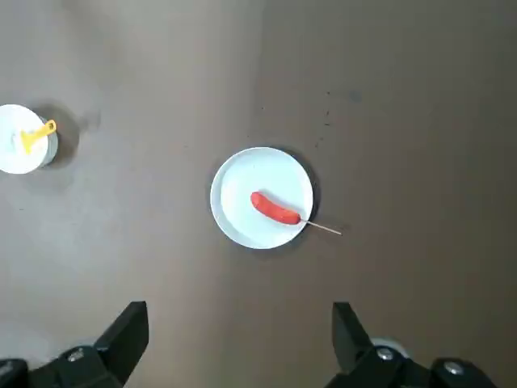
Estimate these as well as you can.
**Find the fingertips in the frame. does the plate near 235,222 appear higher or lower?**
higher

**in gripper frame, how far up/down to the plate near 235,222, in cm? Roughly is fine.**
down by 5

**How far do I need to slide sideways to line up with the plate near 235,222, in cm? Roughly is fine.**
left by 4

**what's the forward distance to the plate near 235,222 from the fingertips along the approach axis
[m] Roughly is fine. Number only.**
0.42

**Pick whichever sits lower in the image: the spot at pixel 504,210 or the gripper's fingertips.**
the gripper's fingertips

